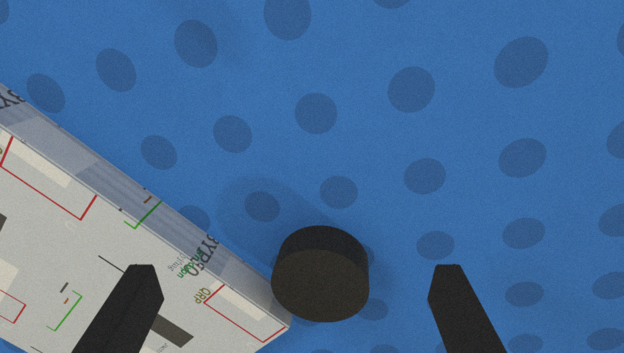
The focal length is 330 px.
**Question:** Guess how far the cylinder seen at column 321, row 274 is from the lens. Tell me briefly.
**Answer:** The distance from the camera to the cylinder seen at column 321, row 274 is 16.8 centimeters.

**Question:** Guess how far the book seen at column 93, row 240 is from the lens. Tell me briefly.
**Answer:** The distance from the camera to the book seen at column 93, row 240 is 17.5 centimeters.

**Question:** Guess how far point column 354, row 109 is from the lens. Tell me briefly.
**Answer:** The distance from the camera to point column 354, row 109 is 14.8 centimeters.

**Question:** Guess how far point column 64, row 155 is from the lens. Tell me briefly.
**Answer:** The distance from the camera to point column 64, row 155 is 16.1 centimeters.

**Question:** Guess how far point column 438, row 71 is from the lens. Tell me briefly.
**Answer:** The distance from the camera to point column 438, row 71 is 13.6 centimeters.

